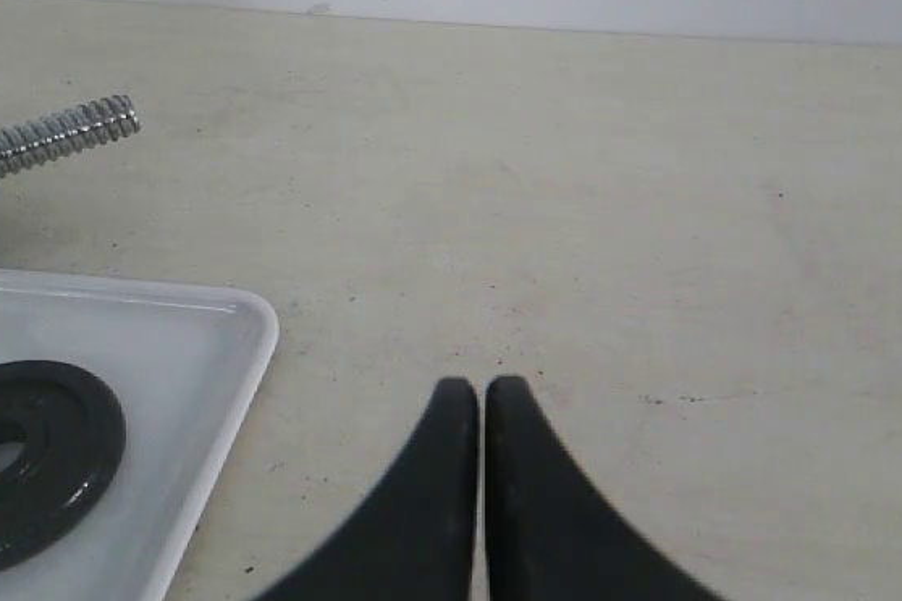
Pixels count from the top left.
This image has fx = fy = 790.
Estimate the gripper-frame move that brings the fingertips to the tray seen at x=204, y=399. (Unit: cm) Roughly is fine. 12 cm left, 12 cm down, 19 cm forward
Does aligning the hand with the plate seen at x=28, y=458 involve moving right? no
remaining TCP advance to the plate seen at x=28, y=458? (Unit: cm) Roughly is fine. 15 cm
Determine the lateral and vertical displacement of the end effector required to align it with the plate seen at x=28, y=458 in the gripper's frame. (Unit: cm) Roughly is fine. 17 cm left, 12 cm down
